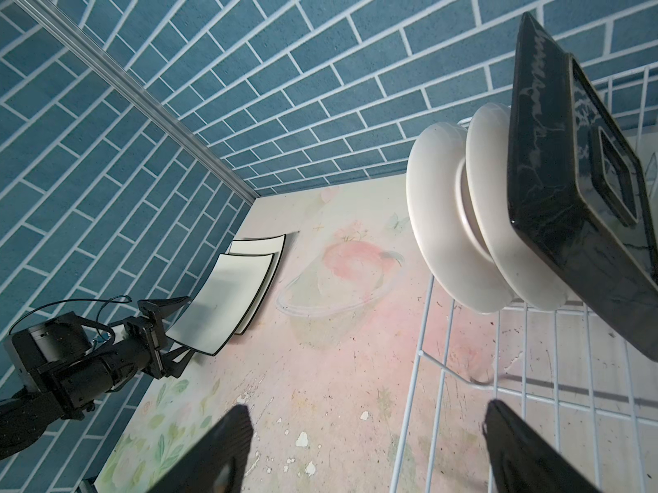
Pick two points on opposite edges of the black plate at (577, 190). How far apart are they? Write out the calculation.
Physical span ≈ 21.0 cm
Edge pixels: (543, 28), (600, 317)
Span in pixels = √((600 − 543)² + (317 − 28)²) = 295 px
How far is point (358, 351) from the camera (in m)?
0.409
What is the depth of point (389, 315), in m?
0.412
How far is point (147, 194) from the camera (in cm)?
67.9
